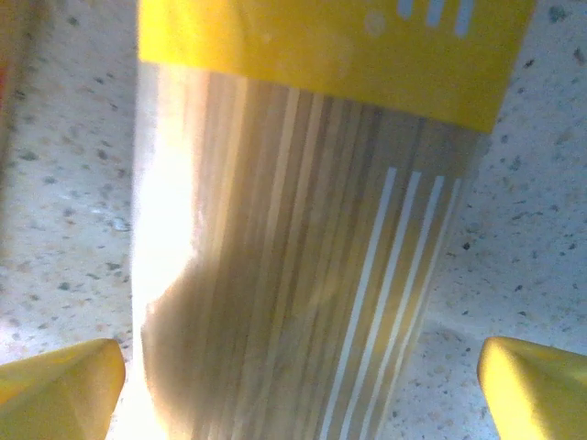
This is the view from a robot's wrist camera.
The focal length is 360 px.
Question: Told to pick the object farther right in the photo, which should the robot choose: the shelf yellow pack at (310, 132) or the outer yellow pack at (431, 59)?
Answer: the outer yellow pack

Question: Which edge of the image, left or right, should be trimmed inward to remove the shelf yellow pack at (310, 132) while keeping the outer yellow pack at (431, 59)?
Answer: left

